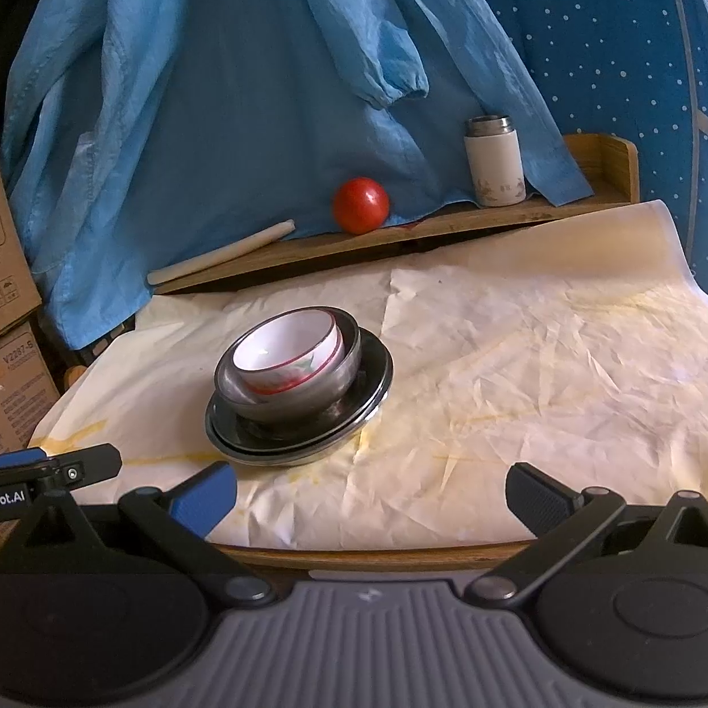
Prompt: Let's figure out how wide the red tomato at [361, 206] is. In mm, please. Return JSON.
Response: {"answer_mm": 70}

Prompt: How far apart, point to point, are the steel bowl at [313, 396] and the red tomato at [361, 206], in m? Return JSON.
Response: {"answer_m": 0.272}

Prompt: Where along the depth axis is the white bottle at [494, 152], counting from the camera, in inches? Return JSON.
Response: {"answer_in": 16.8}

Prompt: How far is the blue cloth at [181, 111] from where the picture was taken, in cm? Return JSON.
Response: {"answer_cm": 47.0}

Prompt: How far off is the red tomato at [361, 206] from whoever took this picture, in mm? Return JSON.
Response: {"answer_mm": 472}

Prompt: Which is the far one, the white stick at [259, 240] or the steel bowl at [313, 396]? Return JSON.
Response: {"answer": "white stick"}

